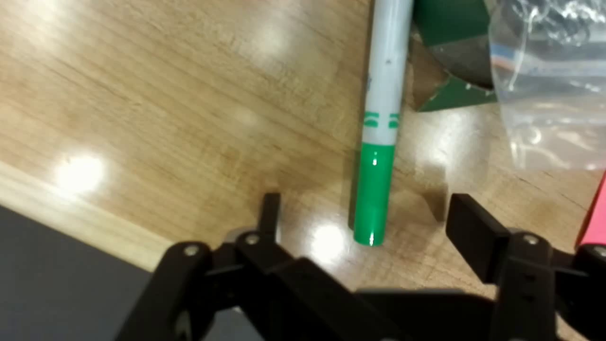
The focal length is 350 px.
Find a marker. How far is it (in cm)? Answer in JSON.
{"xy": [392, 19], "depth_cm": 13.6}
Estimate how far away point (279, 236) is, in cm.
14.3
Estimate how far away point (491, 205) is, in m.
0.171
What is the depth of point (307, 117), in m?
0.155
